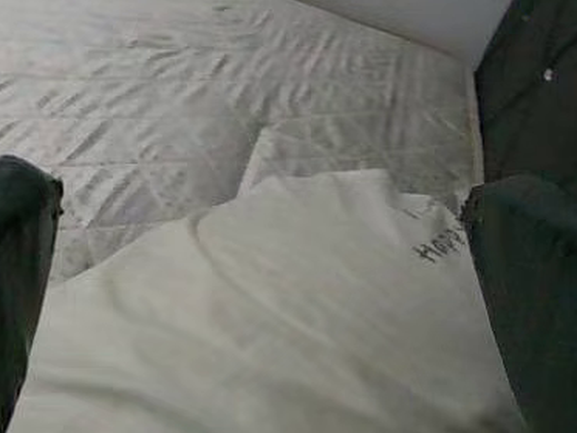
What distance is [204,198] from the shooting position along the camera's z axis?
698mm

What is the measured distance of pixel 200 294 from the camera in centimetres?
37.2

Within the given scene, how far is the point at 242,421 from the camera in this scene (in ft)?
1.002

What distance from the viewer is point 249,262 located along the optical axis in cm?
41.5

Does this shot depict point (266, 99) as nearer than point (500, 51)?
Yes

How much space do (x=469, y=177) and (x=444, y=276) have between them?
19.27 inches

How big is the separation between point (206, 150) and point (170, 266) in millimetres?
384

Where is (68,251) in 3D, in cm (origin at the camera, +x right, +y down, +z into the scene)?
(-20.3, 3.3, 57.0)

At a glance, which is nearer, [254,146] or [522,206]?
[522,206]

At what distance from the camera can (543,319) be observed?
8.7cm

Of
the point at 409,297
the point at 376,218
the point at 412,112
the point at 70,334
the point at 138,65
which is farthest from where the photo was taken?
the point at 412,112

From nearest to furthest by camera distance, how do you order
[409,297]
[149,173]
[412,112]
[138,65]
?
[409,297]
[149,173]
[138,65]
[412,112]

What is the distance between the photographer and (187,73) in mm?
897

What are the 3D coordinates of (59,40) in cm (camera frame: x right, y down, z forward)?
(-32.4, -24.8, 85.3)

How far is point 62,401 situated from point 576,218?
266 mm

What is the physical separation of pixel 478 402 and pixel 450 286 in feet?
0.303

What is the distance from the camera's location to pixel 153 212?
2.132 feet

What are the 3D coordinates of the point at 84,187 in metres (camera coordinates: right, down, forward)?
(-0.212, -0.029, 0.641)

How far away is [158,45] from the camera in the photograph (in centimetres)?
93.3

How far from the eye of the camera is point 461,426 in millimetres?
358

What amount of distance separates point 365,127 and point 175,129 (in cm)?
29.8

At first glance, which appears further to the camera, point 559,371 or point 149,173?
point 149,173

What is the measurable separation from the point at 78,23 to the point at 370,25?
60.9cm
